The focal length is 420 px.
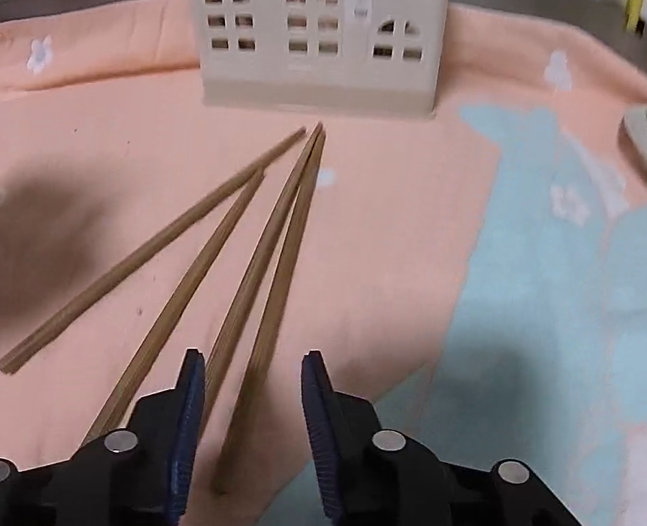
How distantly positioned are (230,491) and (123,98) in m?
0.342

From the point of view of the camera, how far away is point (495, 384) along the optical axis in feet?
0.538

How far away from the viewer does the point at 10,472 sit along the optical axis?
57 millimetres

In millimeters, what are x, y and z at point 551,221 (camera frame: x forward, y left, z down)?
(239, -145, -25)

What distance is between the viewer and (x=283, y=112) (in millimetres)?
311

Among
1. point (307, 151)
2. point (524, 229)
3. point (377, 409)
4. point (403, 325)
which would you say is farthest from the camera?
point (307, 151)

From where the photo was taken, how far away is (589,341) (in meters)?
0.178

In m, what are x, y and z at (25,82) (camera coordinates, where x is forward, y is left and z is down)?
(0.365, 0.335, -0.213)

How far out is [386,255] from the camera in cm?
21.3

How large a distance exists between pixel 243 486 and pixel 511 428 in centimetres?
10.6

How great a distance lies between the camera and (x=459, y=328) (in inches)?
7.23

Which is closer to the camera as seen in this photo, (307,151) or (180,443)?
(180,443)

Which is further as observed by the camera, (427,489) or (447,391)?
(447,391)

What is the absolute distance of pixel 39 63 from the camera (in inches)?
14.20

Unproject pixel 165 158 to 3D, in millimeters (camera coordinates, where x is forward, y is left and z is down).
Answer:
(266, 106, -72)

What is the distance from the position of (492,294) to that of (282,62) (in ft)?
0.711

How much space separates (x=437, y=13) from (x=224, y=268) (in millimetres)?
225

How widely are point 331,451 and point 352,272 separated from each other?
4.98 inches

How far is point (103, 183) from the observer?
0.245 metres

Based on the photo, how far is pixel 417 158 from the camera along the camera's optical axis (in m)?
0.274

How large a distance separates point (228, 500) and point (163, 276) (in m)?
0.112

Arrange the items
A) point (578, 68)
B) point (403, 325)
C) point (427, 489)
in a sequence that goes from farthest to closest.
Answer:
point (578, 68), point (403, 325), point (427, 489)

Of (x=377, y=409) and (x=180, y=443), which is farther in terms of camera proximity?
(x=377, y=409)
